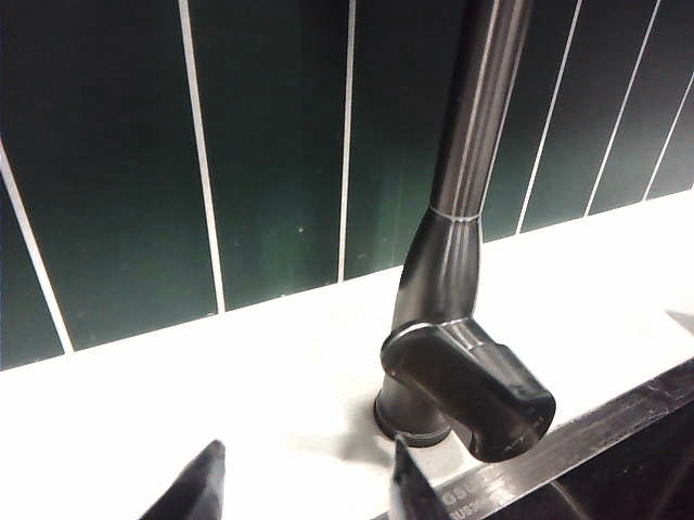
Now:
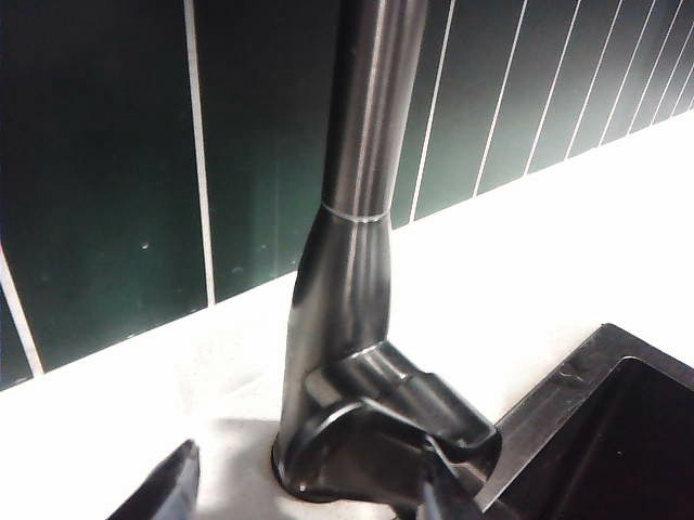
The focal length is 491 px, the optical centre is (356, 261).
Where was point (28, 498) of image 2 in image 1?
[203, 400]
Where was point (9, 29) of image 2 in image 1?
[238, 79]
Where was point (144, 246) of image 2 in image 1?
[300, 230]
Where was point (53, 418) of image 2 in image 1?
[227, 345]
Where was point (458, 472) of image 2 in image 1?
[511, 413]
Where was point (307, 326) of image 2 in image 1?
[410, 298]
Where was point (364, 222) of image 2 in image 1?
[460, 221]
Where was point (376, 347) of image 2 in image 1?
[462, 320]
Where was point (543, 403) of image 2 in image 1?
[624, 408]
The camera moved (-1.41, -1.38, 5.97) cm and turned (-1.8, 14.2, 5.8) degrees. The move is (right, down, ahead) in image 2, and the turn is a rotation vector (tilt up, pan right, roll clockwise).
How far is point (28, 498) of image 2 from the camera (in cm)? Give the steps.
Same point in image 1: (203, 400)
Lens distortion: small
With the camera's turn undone = (203, 400) rotated by (1.8, -14.2, -5.8) degrees = (74, 421)
Shift in y = 421 − 498 = -77 px
Pixels from centre = 421 − 261 = 160 px
Depth = (focal length × move down − pixels from centre × move ahead) / shift = (491 × (-1.38) − 160 × 5.97) / (-77) = (-677.58 − 955.2) / (-77) = -1632.78 / (-77) = 21.2 cm
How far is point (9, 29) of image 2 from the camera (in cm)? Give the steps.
Same point in image 1: (238, 79)
Lens distortion: small
With the camera's turn undone = (238, 79) rotated by (1.8, -14.2, -5.8) degrees = (74, 62)
Shift in x = 74 − 9 = 65 px
Pixels from centre = 74 − 356 = -282 px
Depth = (focal length × move right − pixels from centre × move ahead) / shift = (491 × (-1.41) − (-282) × 5.97) / 65 = (-692.31 − (-1683.54)) / 65 = 991.23 / 65 = 15.2 cm
